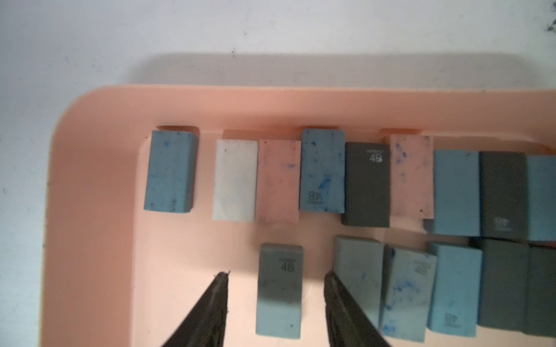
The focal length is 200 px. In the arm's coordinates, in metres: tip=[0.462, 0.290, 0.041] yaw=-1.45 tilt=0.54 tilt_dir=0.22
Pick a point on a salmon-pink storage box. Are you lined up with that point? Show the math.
Salmon-pink storage box: at (134, 263)
Going straight down, the gripper lands at: (278, 272)
Error right in the image: about -0.091 m
Error up in the image: about 0.000 m
Image right, in the arm's axes = (cos(yaw), sin(yaw)) = (cos(-1.45), sin(-1.45)) = (0.121, -0.993)
Image up, in the arm's axes = (-sin(yaw), cos(yaw)) = (0.993, 0.121)
Move = error right * image right + error up * image up = -0.091 * (0.121, -0.993) + 0.000 * (0.993, 0.121) = (-0.011, 0.090) m
Goal = tip + move = (0.462, 0.290) + (-0.011, 0.090) = (0.451, 0.380) m
Length of the move = sqrt((-0.011)^2 + 0.090^2) = 0.091 m
Lined up (within 0.02 m)? 0.091 >= 0.02, so no
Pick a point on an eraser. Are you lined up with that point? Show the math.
Eraser: at (172, 157)
Going straight down, the gripper lands at: (278, 272)
Error right in the image: about -0.062 m
Error up in the image: about 0.060 m
Image right, in the arm's axes = (cos(yaw), sin(yaw)) = (cos(-1.45), sin(-1.45)) = (0.121, -0.993)
Image up, in the arm's axes = (-sin(yaw), cos(yaw)) = (0.993, 0.121)
Move = error right * image right + error up * image up = -0.062 * (0.121, -0.993) + 0.060 * (0.993, 0.121) = (0.052, 0.069) m
Goal = tip + move = (0.462, 0.290) + (0.052, 0.069) = (0.514, 0.359) m
Length of the move = sqrt(0.052^2 + 0.069^2) = 0.086 m
Lined up (within 0.02 m)? 0.086 >= 0.02, so no
